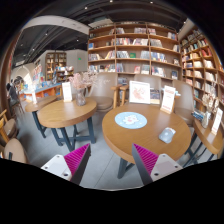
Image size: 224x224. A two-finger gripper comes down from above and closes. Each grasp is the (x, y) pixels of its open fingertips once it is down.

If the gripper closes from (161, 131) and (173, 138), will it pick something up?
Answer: Yes

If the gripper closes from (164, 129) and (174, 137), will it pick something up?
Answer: Yes

